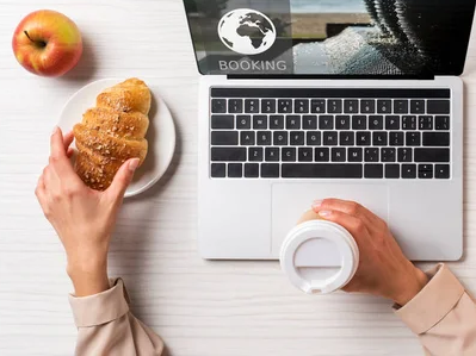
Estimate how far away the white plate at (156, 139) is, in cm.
88.2
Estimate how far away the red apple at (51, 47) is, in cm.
85.8
